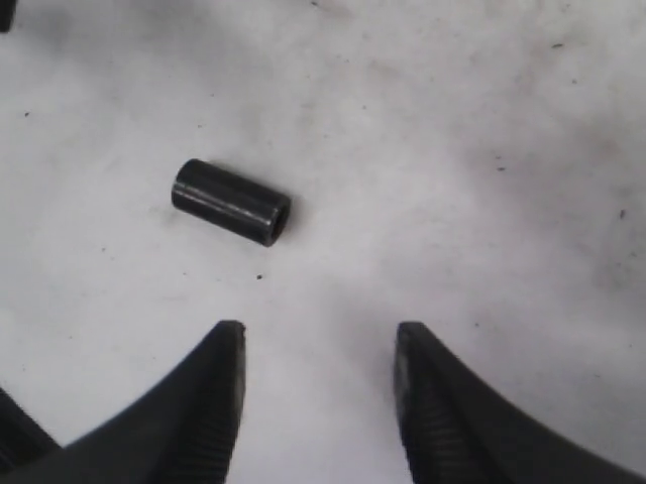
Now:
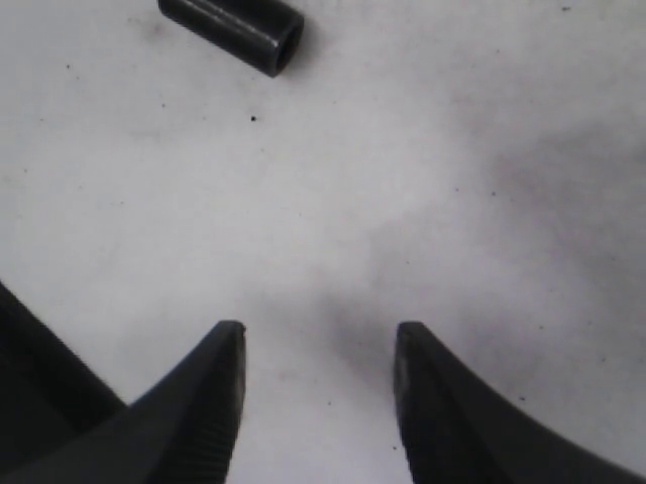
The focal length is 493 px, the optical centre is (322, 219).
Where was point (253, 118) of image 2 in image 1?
[259, 276]
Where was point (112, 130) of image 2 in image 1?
[142, 299]
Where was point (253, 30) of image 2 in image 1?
[249, 215]
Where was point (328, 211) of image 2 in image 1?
[335, 348]
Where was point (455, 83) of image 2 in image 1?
[424, 230]
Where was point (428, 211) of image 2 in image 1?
hidden
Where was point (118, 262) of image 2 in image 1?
hidden
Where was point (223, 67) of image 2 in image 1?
[230, 238]
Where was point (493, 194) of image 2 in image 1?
[477, 319]
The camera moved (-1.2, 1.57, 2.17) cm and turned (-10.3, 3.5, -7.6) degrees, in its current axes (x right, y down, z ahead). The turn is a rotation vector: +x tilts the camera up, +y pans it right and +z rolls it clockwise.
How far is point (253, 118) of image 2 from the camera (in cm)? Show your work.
Same point in image 1: (259, 276)
Lens distortion: small
Without the rotation = (259, 276) rotated by (10.3, -3.5, 7.6) degrees = (227, 177)
Disparity in y = 177 - 118 = 59 px
Pixels from centre = 177 - 219 = -42 px
Depth = (focal length * move down - pixels from centre * move ahead) / disparity = (493 * 1.57 - (-42) * 2.17) / 59 = (774.01 - (-91.14)) / 59 = 865.15 / 59 = 14.7 cm
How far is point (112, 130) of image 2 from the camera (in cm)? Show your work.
Same point in image 1: (142, 299)
Lens distortion: small
Without the rotation = (142, 299) rotated by (10.3, -3.5, 7.6) degrees = (105, 184)
Disparity in y = 184 - 130 = 54 px
Pixels from centre = 184 - 219 = -35 px
Depth = (focal length * move down - pixels from centre * move ahead) / disparity = (493 * 1.57 - (-35) * 2.17) / 54 = (774.01 - (-75.95)) / 54 = 849.96 / 54 = 15.7 cm
